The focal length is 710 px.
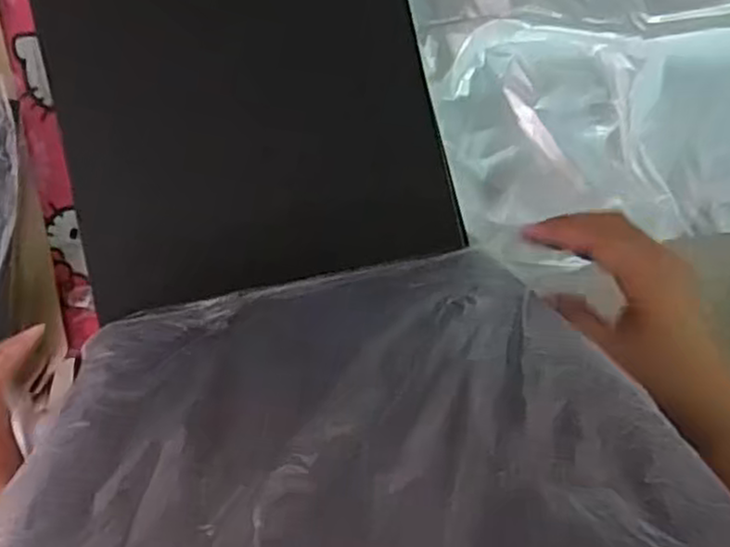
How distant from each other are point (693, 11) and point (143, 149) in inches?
16.73

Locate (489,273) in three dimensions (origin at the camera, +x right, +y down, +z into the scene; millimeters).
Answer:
(73, 0, 433)

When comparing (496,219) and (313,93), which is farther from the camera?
(313,93)

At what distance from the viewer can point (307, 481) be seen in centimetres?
25.7

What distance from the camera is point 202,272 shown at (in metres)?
0.611

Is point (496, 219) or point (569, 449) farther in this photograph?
point (496, 219)

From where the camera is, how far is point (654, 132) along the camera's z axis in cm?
52.6

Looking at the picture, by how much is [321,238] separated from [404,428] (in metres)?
0.353

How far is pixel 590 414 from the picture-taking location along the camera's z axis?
27.6cm

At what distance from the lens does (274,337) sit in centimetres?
37.8

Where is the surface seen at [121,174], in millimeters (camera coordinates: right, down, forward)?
(-202, -81, 575)

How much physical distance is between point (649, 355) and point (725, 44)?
0.267 metres

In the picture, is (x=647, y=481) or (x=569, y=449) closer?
(x=647, y=481)

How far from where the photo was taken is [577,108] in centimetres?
53.0

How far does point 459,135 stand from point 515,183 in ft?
0.171

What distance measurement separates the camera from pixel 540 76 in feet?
1.722

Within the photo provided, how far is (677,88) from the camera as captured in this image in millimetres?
529

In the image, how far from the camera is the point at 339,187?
61.6 centimetres

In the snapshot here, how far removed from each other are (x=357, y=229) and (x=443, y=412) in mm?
342

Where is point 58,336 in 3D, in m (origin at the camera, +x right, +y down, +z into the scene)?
(-0.218, 0.045, 0.490)

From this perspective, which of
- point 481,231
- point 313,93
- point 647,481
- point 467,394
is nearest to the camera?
point 647,481

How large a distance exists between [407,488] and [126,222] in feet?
1.348

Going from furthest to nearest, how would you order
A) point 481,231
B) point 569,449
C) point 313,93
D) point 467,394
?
1. point 313,93
2. point 481,231
3. point 467,394
4. point 569,449
